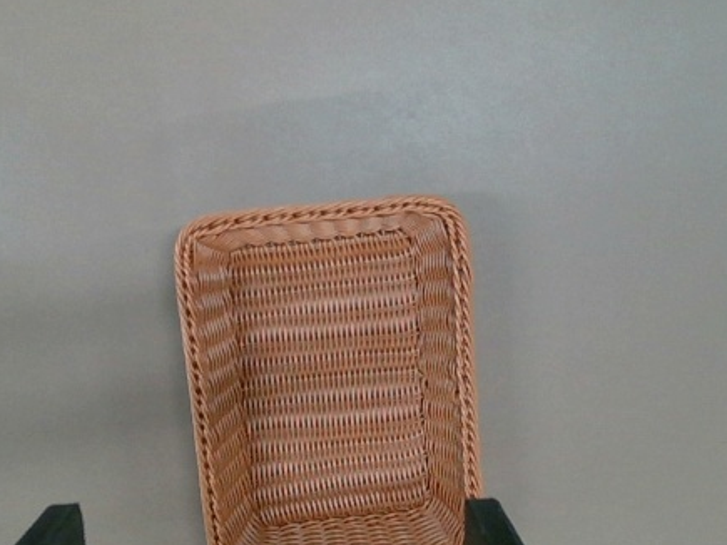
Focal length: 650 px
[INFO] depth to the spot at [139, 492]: 61 cm
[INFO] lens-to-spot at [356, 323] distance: 60 cm
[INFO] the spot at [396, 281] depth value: 60 cm
